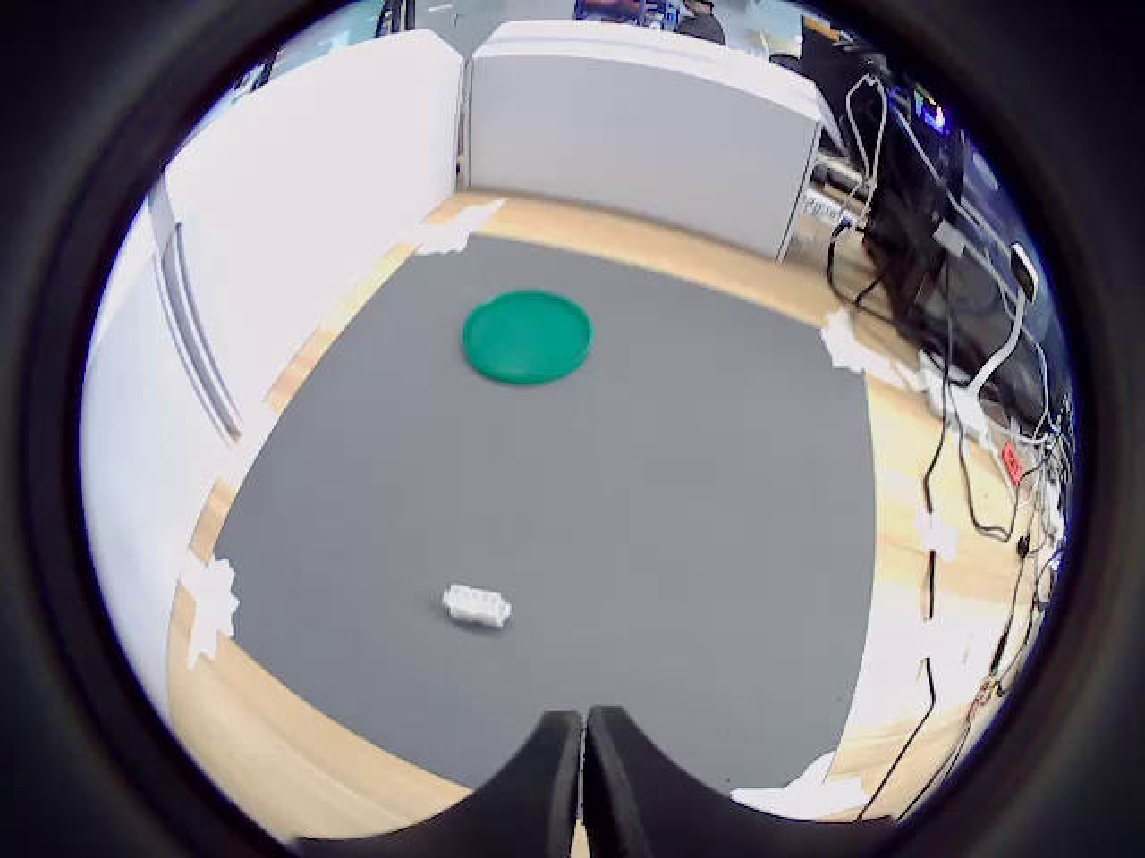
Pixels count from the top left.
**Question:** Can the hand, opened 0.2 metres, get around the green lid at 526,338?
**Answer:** yes

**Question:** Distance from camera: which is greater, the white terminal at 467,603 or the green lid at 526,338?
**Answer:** the green lid

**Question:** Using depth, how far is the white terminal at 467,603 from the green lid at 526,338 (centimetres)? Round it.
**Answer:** about 18 centimetres

